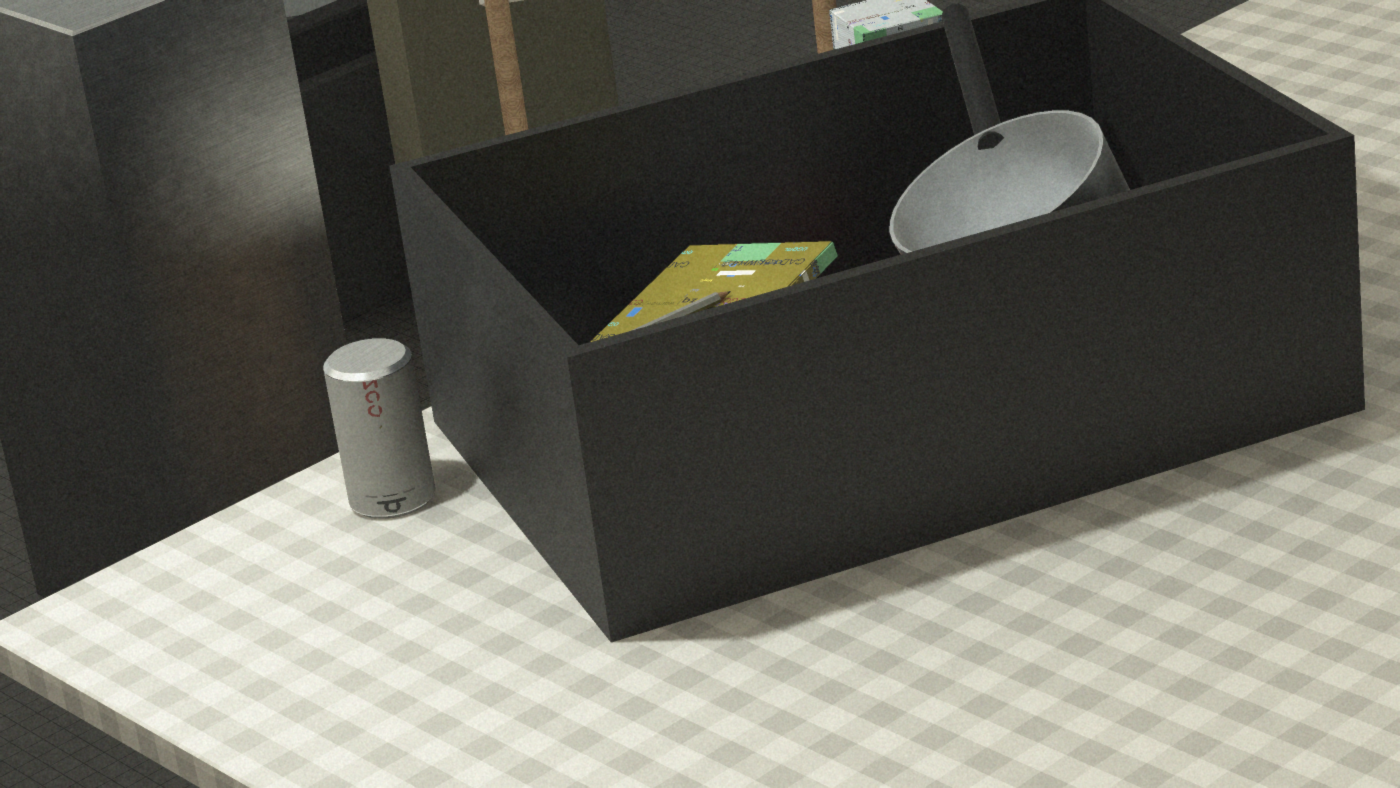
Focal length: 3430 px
farther object (pixel column 784, row 230 | pixel column 314, row 773) - Pixel column 784, row 230.
depth at pixel column 1114, row 463 - 2.47m.
the can at pixel column 379, row 428 observed depth - 2.53m.
the can at pixel column 379, row 428 to pixel column 314, row 773 dist - 0.35m.
camera-to-pixel column 465, row 501 distance - 2.58m.
